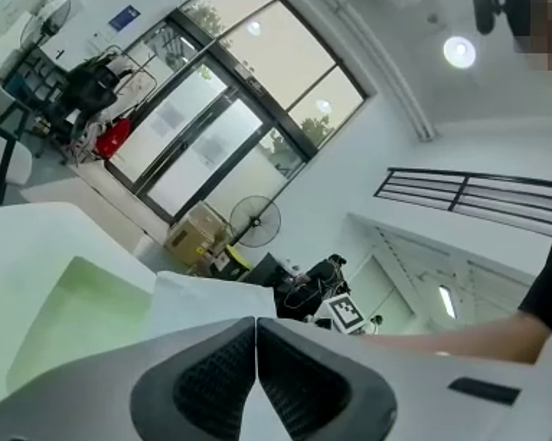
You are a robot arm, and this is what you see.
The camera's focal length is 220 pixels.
Q: Does the spot at pixel (333, 128) lie beyond 2.5 metres of the camera?
a. Yes b. No
A: a
Q: Is the sheet @ (203, 301) more distant from the camera than 0.2 metres?
a. Yes b. No
A: a
Q: Can you tell if the spot at pixel (408, 306) is closer to the camera than the spot at pixel (196, 75)?
a. No b. Yes
A: a
Q: Guess how far the spot at pixel (345, 214) is from the lens.
a. 4.02 metres b. 2.72 metres
A: a
Q: What's the distance to the spot at pixel (410, 55) from the camera position?
a. 5.13 metres b. 1.89 metres c. 3.11 metres d. 8.45 metres
A: c
Q: If I'm looking through this camera, how far away is the spot at pixel (301, 247)?
a. 2.10 metres b. 3.83 metres
A: b
Q: Does the spot at pixel (263, 141) lie beyond 2 metres of the camera?
a. Yes b. No
A: a
Q: how far between the spot at pixel (345, 214) and the sheet @ (203, 301)
a. 2.10 metres b. 3.99 metres c. 7.60 metres d. 1.10 metres
A: b
